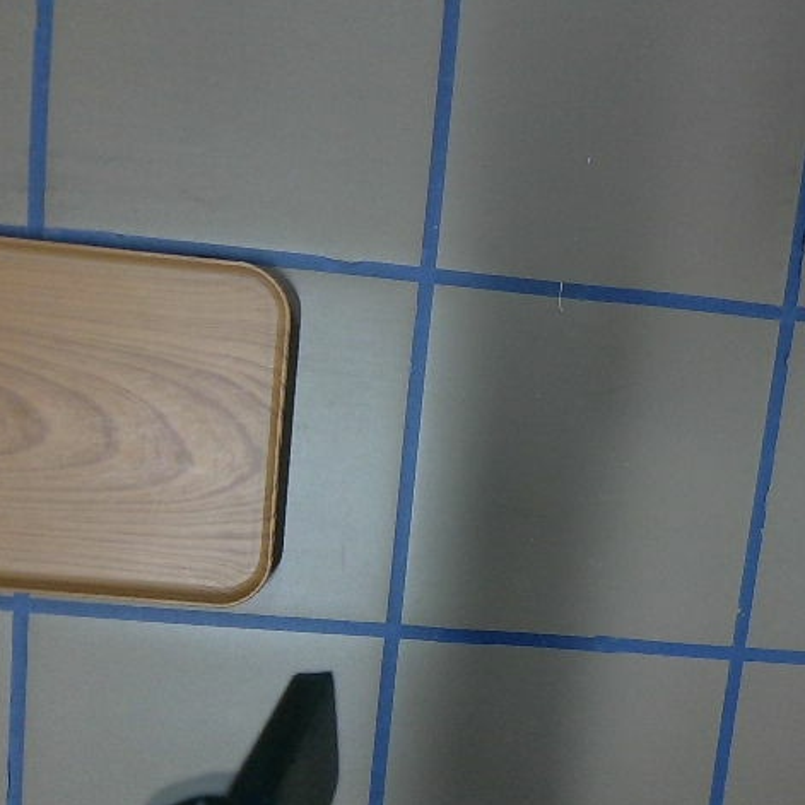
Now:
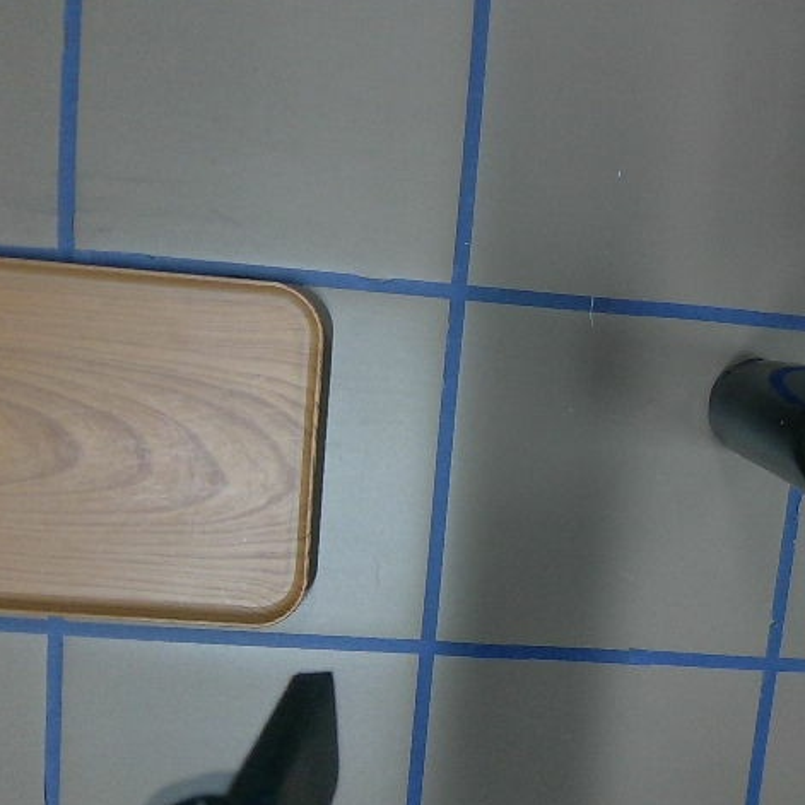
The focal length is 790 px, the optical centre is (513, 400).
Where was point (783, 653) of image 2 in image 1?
[750, 643]
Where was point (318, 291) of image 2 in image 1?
[287, 272]
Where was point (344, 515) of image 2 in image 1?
[310, 497]
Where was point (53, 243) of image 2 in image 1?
[24, 220]
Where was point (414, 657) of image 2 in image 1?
[379, 640]
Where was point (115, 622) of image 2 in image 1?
[80, 601]
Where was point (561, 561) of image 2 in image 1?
[528, 547]
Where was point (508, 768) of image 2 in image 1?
[473, 754]
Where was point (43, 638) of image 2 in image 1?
[9, 615]
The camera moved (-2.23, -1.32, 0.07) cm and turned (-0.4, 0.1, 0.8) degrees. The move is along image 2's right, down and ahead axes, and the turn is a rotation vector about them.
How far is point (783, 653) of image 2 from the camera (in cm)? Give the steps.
In image 1: (750, 643)
Lens distortion: small
Corrected for the turn = (750, 643) rotated by (0.4, -0.1, -0.8) degrees = (751, 634)
Shift in x = 751 - 783 = -32 px
Pixels from centre = 751 - 513 = 238 px
Depth = (focal length * move right - pixels from centre * move ahead) / shift = (790 * (-2.23) - 238 * 0.07) / (-32) = (-1761.7 - 16.66) / (-32) = -1778.36 / (-32) = 55.6 cm
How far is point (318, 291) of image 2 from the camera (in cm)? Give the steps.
In image 1: (287, 272)
Lens distortion: small
Corrected for the turn = (287, 272) rotated by (0.4, -0.1, -0.8) degrees = (283, 269)
Shift in x = 283 - 318 = -35 px
Pixels from centre = 283 - 513 = -230 px
Depth = (focal length * move right - pixels from centre * move ahead) / shift = (790 * (-2.23) - (-230) * 0.07) / (-35) = (-1761.7 - (-16.1)) / (-35) = -1745.6 / (-35) = 49.9 cm
